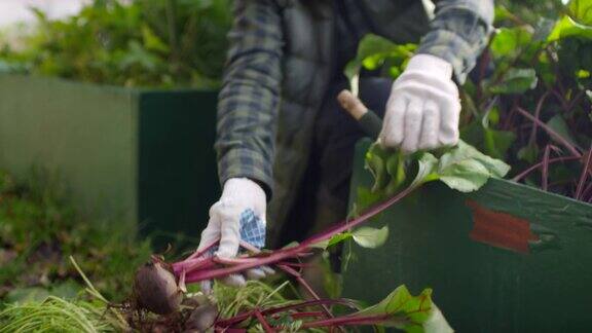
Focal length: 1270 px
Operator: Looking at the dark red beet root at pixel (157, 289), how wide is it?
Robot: 6 cm
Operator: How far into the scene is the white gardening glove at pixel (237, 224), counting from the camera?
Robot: 170 cm
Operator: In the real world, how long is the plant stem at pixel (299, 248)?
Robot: 31 cm
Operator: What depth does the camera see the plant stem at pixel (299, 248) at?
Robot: 162 cm
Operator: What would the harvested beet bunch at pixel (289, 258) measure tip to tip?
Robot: 47 cm
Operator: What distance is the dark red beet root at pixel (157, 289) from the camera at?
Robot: 150 cm
